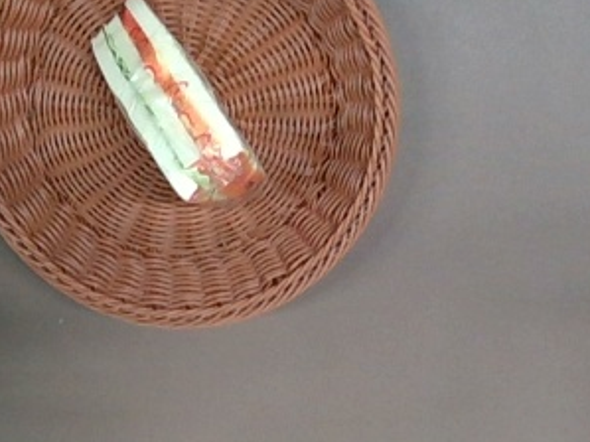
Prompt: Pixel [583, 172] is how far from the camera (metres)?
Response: 0.595 metres

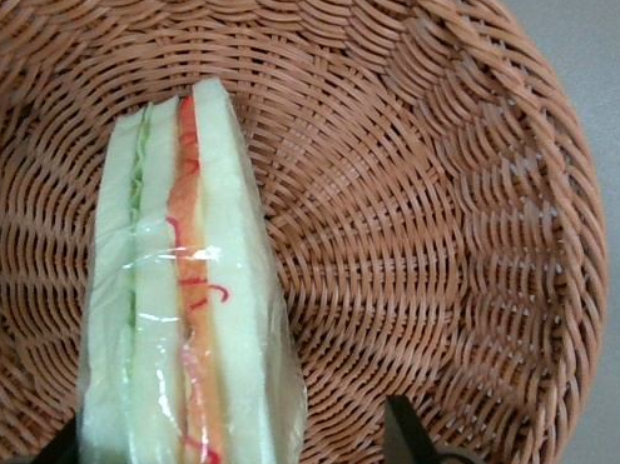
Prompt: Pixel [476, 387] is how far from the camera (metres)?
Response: 0.208 metres

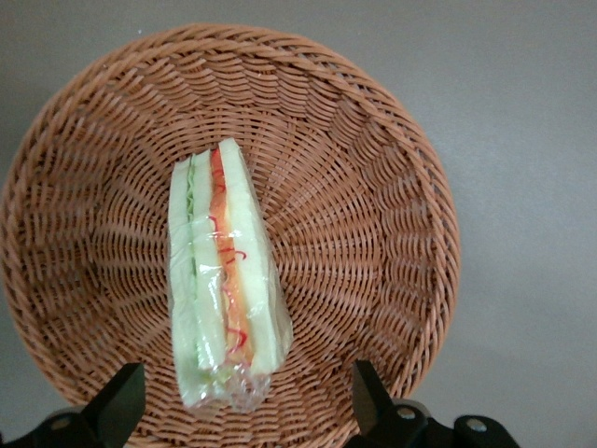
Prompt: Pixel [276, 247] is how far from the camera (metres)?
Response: 0.264 metres

